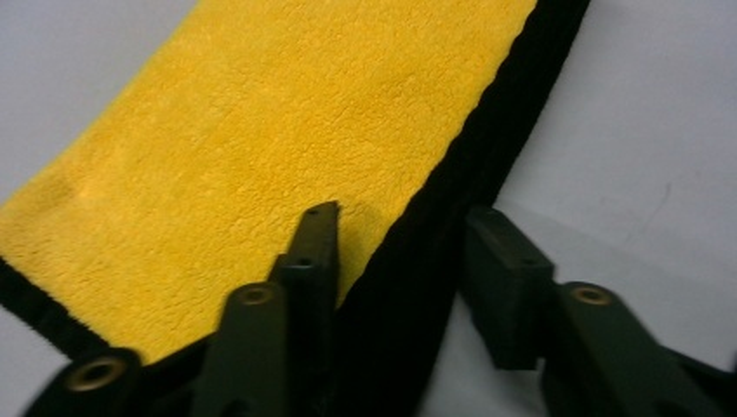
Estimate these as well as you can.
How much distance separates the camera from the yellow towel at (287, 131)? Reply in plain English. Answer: Its depth is about 132 mm.
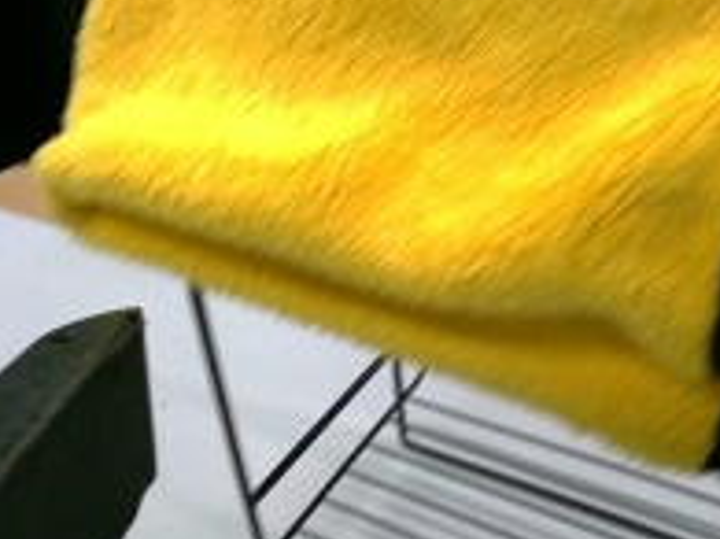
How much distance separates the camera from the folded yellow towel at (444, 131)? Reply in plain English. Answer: Its depth is about 146 mm.
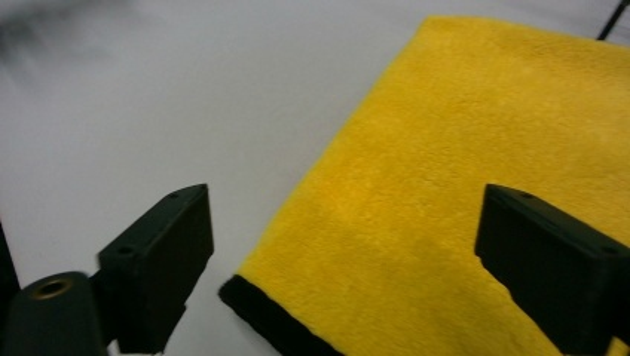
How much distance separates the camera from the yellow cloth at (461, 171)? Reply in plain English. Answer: Its depth is about 146 mm.
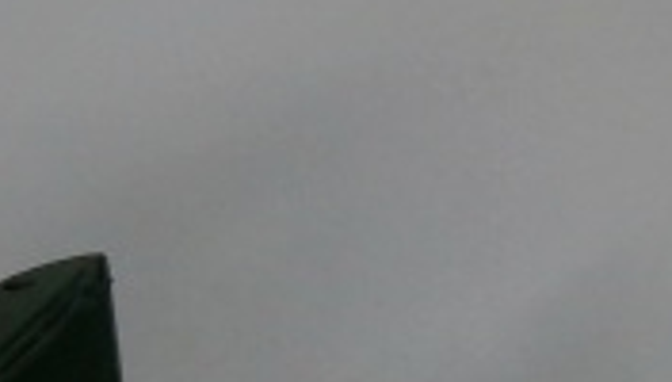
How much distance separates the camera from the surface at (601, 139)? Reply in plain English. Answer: Its depth is about 173 mm.
